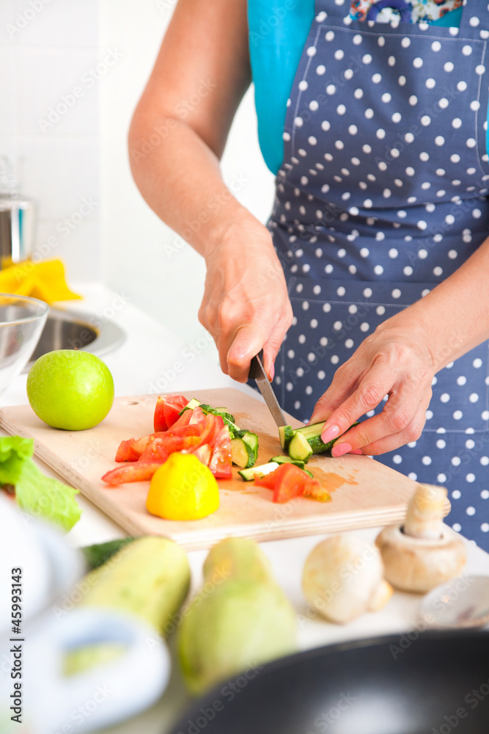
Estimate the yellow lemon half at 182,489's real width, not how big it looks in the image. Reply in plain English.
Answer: Something like 57 mm.
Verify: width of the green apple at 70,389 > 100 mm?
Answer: no
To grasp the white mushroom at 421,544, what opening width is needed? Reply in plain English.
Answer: Around 65 mm across.
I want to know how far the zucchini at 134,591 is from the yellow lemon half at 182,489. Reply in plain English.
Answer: roughly 176 mm
